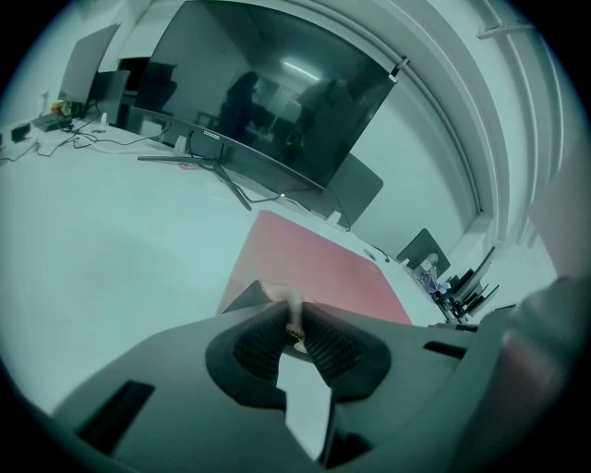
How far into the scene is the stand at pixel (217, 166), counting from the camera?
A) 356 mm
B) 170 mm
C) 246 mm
A
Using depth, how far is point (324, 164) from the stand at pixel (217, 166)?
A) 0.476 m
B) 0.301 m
B
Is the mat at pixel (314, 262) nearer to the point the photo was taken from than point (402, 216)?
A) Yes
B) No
A
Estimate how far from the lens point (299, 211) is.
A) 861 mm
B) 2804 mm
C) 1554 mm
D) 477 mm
D
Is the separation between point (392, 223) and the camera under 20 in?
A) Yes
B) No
B
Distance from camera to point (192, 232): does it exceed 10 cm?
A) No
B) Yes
B
